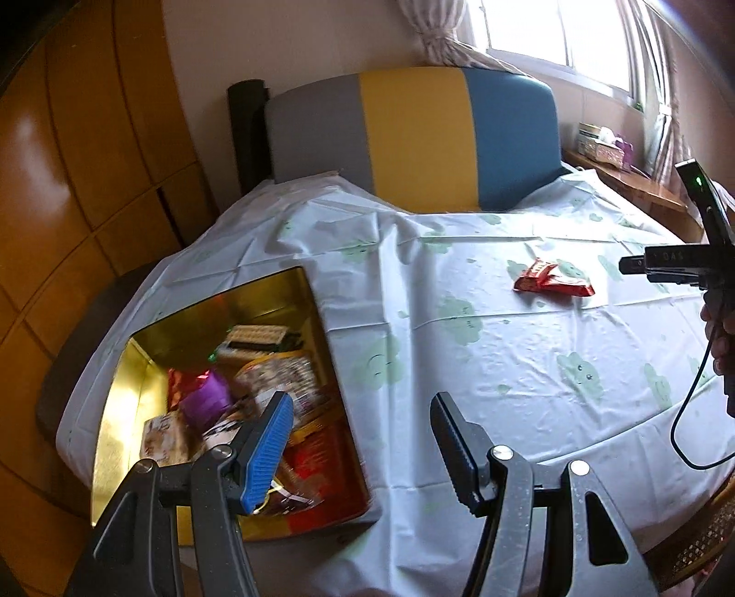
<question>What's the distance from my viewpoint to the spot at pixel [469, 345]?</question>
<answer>0.265 m, roughly.</answer>
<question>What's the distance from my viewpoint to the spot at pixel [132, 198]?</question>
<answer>0.733 m, roughly.</answer>
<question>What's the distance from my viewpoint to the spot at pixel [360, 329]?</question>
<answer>0.301 m, roughly.</answer>
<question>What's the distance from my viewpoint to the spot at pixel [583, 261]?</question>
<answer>0.342 m, roughly.</answer>
